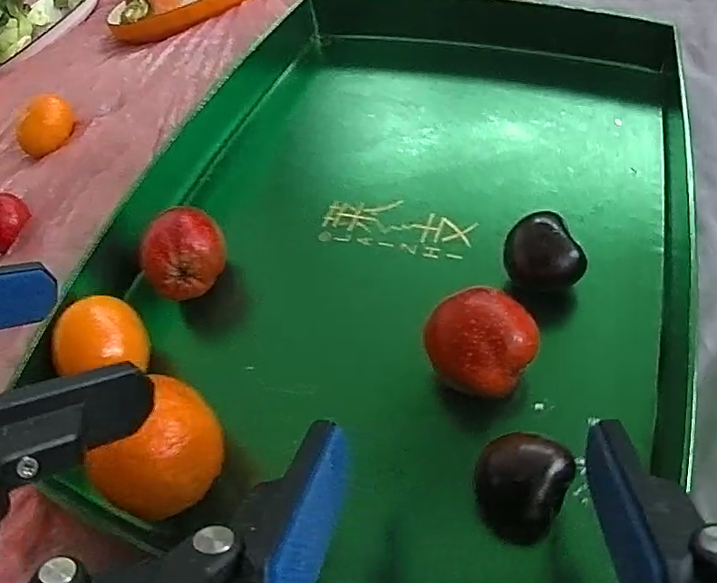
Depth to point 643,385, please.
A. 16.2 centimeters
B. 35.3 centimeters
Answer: A
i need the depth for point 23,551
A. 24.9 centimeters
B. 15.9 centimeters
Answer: B
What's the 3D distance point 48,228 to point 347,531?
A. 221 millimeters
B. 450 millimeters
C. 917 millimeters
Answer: A
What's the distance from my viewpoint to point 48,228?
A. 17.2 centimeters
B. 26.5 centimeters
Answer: B
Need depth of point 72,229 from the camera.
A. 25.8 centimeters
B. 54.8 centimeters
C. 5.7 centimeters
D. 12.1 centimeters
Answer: A
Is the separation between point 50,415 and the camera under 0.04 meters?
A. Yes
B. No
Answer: B
